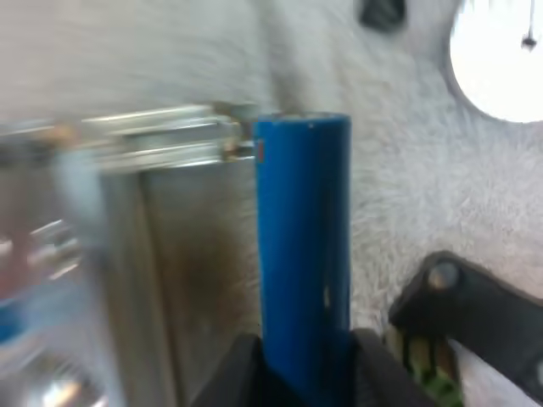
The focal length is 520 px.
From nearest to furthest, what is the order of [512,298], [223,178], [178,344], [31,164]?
[31,164], [512,298], [223,178], [178,344]

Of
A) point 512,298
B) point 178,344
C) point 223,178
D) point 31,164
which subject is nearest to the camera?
point 31,164

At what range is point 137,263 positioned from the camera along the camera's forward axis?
21.2 cm

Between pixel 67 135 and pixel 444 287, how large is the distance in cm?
15.3

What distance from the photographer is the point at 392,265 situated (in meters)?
0.216

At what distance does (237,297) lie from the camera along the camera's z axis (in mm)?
235

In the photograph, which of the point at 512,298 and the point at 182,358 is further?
the point at 182,358

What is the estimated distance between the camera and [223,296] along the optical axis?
0.236 meters

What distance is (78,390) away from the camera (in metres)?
0.202

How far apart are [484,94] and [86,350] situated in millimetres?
171

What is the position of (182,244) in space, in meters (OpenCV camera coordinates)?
(-0.045, 0.014, 0.234)

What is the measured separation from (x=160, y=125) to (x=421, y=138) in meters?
0.101

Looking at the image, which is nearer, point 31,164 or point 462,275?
point 31,164

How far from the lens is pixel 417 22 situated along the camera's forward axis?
18.8 centimetres

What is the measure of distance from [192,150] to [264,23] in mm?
57

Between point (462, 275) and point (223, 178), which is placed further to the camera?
point (223, 178)

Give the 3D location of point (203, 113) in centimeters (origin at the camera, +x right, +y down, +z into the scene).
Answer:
(-3.1, -3.9, 20.2)

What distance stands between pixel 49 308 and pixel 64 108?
0.296 feet

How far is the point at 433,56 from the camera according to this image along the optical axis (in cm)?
19.1

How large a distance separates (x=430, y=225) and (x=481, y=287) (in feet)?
0.099

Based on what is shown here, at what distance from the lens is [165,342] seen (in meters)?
0.234

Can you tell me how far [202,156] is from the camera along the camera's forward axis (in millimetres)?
199

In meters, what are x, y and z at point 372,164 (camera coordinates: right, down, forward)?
(0.036, -0.020, 0.207)
